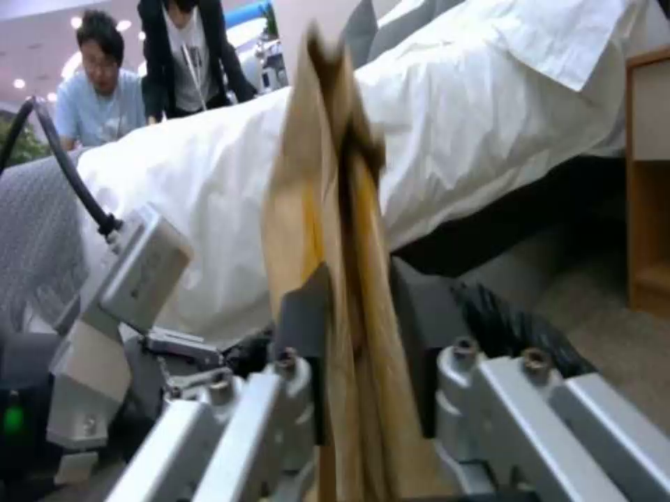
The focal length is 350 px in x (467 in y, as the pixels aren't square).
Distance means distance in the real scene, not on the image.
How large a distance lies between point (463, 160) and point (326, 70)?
533 mm

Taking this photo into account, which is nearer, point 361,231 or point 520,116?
point 361,231

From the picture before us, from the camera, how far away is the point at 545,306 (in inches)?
35.38

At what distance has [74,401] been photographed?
152 millimetres

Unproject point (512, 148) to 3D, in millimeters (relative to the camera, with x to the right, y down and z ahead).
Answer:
(333, -140, 644)

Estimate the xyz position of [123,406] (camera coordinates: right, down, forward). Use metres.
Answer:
(-0.106, 0.060, 0.170)

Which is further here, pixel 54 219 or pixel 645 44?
pixel 645 44

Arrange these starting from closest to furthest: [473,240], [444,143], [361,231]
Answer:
[361,231]
[444,143]
[473,240]

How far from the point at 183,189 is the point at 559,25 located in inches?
25.65

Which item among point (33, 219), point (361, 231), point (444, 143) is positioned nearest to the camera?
point (361, 231)

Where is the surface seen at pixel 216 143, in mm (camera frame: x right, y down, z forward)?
(-174, -113, 500)

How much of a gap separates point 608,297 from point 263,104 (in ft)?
2.952

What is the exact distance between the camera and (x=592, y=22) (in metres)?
0.553

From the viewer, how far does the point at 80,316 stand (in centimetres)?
16.1

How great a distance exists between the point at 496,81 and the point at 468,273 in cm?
29.6

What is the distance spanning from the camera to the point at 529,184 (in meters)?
0.748

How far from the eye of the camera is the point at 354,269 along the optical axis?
134 mm

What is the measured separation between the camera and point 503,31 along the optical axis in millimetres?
659

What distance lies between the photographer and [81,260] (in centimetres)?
44.3

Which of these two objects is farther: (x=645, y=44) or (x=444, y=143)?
(x=645, y=44)

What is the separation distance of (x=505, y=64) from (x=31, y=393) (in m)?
0.740

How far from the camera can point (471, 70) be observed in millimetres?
632

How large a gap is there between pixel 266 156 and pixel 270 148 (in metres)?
0.012
